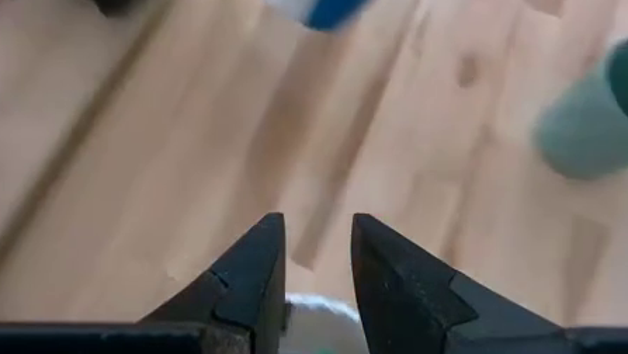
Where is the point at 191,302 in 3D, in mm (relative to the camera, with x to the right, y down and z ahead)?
(-17, 18, 64)

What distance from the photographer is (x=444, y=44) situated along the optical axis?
1.403 ft

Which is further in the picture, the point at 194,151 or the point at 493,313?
the point at 194,151

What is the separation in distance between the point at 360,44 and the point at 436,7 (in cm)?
8.9

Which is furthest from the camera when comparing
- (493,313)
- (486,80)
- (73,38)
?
(486,80)

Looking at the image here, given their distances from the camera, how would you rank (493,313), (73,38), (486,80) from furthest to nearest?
(486,80)
(73,38)
(493,313)

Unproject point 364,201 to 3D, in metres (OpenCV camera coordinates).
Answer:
(0.040, 0.019, 0.372)

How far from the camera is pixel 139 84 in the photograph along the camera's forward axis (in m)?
0.375

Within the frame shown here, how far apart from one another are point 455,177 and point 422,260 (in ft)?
1.061

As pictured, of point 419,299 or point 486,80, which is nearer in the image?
point 419,299

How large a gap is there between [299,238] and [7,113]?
0.766ft

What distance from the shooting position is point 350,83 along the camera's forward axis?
0.402 m

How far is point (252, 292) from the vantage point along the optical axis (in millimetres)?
67

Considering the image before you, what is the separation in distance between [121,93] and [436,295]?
1.192ft

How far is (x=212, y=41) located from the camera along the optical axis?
15.61 inches

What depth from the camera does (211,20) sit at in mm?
403

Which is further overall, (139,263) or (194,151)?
(194,151)

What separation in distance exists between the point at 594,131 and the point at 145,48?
363 mm

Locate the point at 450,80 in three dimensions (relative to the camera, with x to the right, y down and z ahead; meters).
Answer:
(0.122, -0.087, 0.416)

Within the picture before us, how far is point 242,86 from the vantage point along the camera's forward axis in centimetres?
38.8

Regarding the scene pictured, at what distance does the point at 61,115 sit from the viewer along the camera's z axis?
1.032ft

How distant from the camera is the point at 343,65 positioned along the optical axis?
40.7 cm

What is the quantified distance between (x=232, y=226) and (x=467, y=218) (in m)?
0.189
